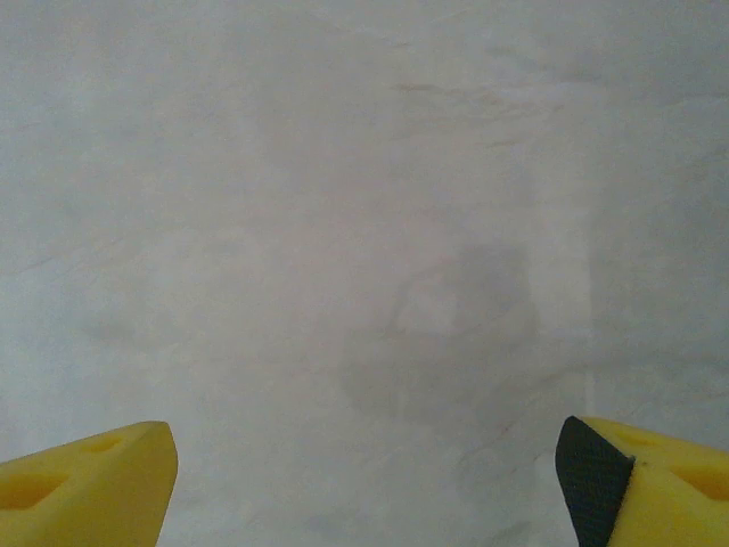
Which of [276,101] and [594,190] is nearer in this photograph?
[594,190]

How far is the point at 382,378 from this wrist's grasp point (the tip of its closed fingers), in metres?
0.070

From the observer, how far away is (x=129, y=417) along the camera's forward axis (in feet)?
0.628

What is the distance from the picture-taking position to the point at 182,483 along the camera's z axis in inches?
7.27

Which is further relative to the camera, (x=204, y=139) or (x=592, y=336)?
(x=204, y=139)

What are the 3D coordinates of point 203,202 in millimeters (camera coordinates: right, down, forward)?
(-64, -30, 183)

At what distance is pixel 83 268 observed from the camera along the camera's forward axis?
198mm

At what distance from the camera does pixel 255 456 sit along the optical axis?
176 millimetres

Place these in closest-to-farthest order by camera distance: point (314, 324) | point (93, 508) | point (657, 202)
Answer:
point (93, 508)
point (657, 202)
point (314, 324)

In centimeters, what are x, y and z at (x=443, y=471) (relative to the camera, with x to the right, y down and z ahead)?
(3.0, 6.9, 15.7)

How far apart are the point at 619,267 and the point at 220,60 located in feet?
0.551

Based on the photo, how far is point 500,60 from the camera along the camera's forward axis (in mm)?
153

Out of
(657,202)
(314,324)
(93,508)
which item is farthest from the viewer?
(314,324)

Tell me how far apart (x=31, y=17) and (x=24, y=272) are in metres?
0.119

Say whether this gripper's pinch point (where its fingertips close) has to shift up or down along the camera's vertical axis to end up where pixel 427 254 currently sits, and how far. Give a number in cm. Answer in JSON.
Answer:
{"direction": "up", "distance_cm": 4.2}

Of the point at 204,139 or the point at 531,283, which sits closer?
the point at 531,283

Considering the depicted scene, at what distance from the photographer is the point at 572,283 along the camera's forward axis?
14.6cm

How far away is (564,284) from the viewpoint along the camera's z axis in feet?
0.482

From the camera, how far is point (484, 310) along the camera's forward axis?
0.154 m

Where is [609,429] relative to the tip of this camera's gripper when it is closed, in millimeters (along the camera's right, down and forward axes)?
(45, -7, -11)

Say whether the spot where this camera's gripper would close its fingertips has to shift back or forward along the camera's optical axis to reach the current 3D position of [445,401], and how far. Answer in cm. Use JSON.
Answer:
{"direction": "forward", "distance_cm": 6.4}

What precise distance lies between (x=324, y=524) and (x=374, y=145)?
143mm

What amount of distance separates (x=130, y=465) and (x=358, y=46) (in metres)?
0.153

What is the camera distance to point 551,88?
148 mm

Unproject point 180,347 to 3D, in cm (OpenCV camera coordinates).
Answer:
(-7.4, 3.0, 18.5)

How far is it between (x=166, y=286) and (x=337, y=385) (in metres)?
0.083

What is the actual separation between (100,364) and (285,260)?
9.9 cm
